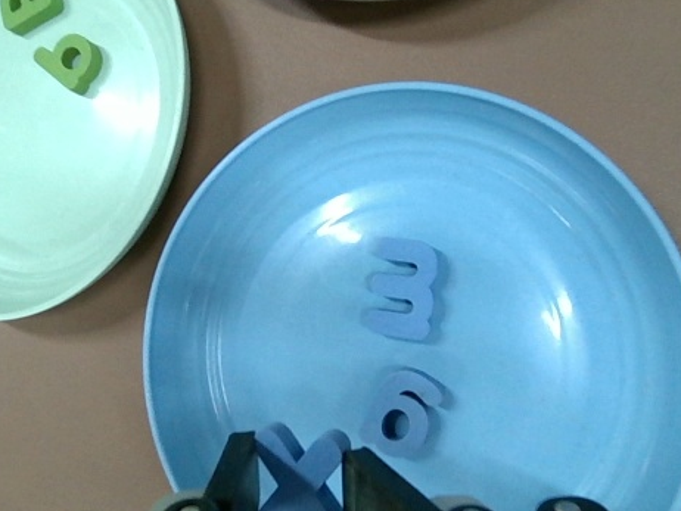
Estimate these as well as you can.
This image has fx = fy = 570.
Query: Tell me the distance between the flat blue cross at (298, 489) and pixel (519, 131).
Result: 136 mm or so.
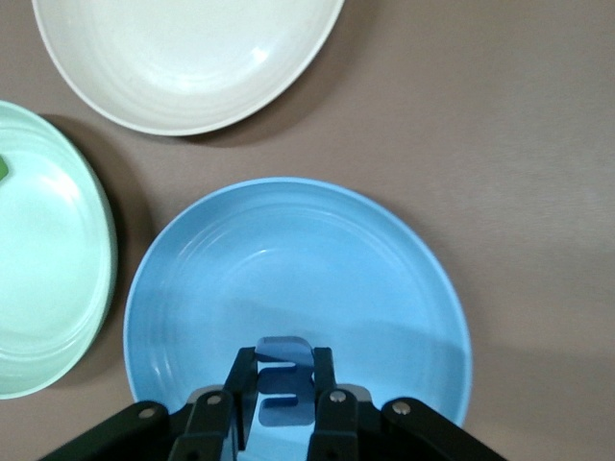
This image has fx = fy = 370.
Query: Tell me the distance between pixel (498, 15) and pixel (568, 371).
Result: 197 mm or so.
